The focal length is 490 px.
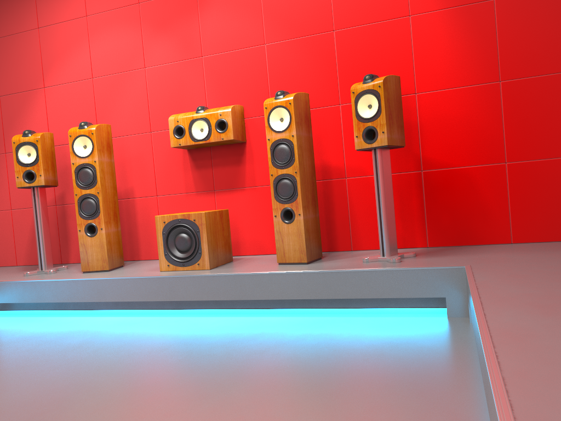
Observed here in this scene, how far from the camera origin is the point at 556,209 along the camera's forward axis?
9.57 feet

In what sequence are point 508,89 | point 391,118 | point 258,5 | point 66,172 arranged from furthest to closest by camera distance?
point 66,172, point 258,5, point 508,89, point 391,118

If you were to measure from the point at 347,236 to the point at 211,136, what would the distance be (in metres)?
1.17

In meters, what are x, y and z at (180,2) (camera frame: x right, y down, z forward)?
(-0.75, -1.56, 3.65)

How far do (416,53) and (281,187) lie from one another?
1.25 metres

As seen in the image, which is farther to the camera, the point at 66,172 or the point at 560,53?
the point at 66,172

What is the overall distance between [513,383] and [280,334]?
1.47 meters

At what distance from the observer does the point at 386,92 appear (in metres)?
2.67

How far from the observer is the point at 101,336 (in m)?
2.61

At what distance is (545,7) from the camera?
2878 millimetres

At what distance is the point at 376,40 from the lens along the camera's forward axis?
3203 millimetres

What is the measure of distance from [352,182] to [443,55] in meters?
0.99

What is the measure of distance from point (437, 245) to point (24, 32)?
3778 mm

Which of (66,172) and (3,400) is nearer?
(3,400)

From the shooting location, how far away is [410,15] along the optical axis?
3.13 metres

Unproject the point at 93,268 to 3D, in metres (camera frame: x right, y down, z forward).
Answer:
(-1.30, 0.40, 3.37)

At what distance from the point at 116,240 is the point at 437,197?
7.35ft

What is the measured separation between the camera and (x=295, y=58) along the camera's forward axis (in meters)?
3.39

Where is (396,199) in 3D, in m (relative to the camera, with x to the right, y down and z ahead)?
(0.77, -0.07, 3.22)

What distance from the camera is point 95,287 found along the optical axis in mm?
3075

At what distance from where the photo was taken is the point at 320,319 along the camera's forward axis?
2571mm

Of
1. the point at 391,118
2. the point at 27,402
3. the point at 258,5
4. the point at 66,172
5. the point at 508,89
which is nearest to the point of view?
the point at 27,402

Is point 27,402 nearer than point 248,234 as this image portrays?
Yes
